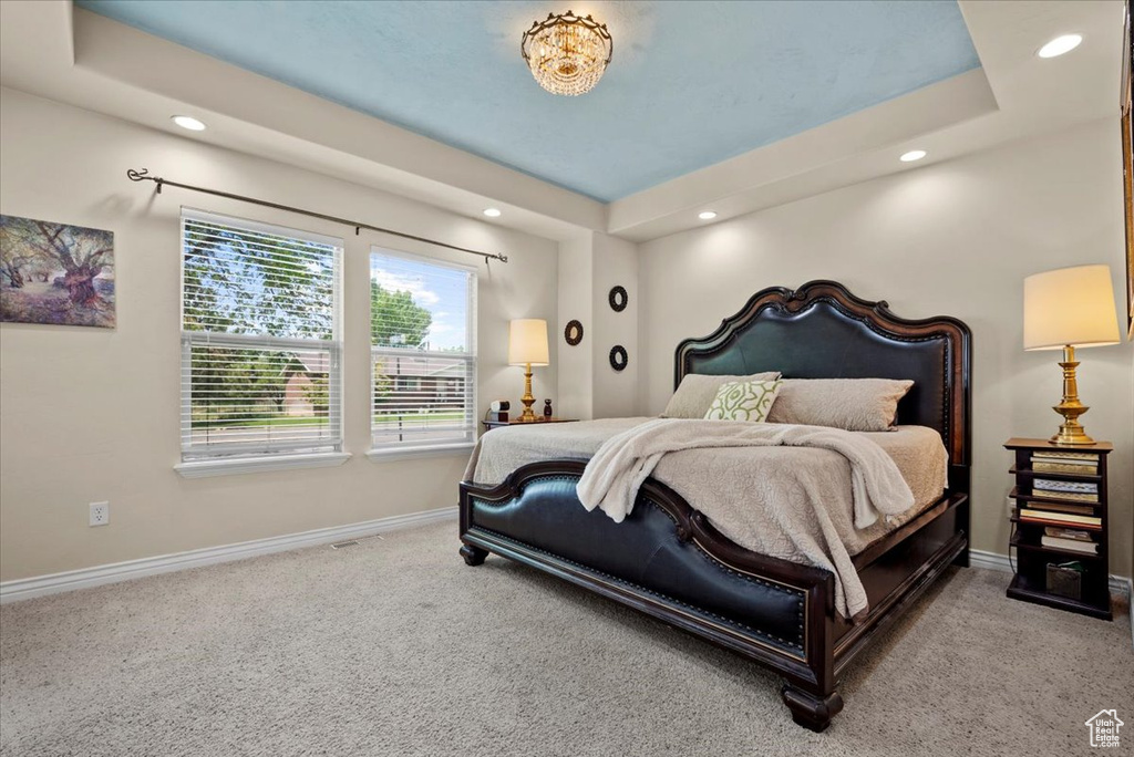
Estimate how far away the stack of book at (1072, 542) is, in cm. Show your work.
Edges: (1041, 537), (1098, 545)
Actual size ≈ 26.3 cm
Size in pixels = √((1098 − 1041)² + (545 − 537)²) = 58 px
Focal length ≈ 520 px
Distance = focal length × actual size ÷ size in pixels = 520 × 26.3 ÷ 58 = 235.8 cm
